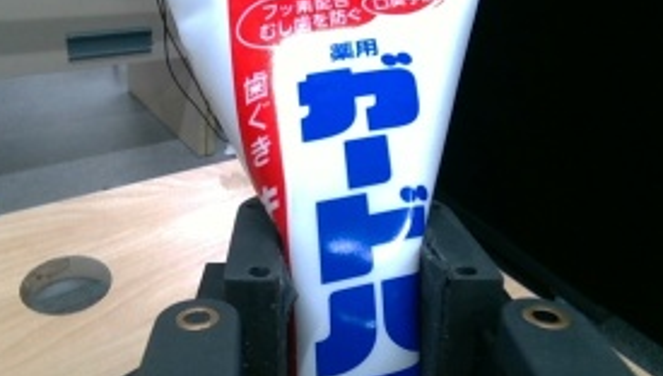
The point at (x=268, y=283) is how far from the camera?
=> 7.5 centimeters.
The white toothpaste tube near (x=365, y=194) is how far from the camera?
=> 8.5 centimeters.
The point at (x=112, y=30) is how far from the camera?
=> 123.8 centimeters.
The point at (x=519, y=321) is how far from the camera?
=> 7.2 centimeters.
The point at (x=478, y=95) is how far from the camera?
=> 125.3 centimeters.
